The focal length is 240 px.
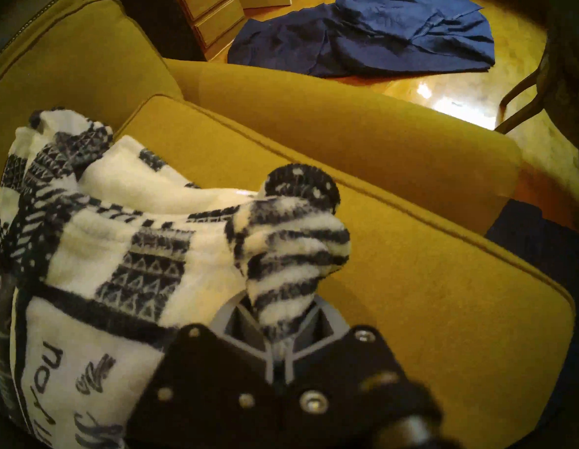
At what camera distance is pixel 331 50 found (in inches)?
51.62

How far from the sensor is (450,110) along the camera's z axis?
1074 mm

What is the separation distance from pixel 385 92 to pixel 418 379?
1.35 metres

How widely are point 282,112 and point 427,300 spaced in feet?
1.08

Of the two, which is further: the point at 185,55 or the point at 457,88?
the point at 185,55

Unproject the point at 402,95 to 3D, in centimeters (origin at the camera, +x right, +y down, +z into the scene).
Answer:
(58.7, -66.1, 115.5)

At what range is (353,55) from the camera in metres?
1.22

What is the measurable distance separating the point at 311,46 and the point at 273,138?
1.39 metres

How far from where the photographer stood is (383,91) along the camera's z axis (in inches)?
46.65

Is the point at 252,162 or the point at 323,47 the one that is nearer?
the point at 252,162

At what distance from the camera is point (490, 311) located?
187mm

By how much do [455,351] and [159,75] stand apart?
59.7cm

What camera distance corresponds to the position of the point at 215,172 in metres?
0.27

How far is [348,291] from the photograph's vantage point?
8.02 inches

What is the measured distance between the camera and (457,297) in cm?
19.5

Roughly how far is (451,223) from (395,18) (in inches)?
72.05

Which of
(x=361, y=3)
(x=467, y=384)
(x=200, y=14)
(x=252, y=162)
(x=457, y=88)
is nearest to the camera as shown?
(x=467, y=384)

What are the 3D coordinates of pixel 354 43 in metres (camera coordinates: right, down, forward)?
(0.391, -1.066, 1.278)

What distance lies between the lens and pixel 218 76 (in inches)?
17.04

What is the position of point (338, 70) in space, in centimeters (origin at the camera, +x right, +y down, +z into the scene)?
(28.6, -87.0, 127.3)

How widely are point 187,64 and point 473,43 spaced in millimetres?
1708

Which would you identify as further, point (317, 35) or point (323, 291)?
point (317, 35)

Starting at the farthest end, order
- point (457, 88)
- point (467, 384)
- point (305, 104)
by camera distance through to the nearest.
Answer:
1. point (457, 88)
2. point (305, 104)
3. point (467, 384)
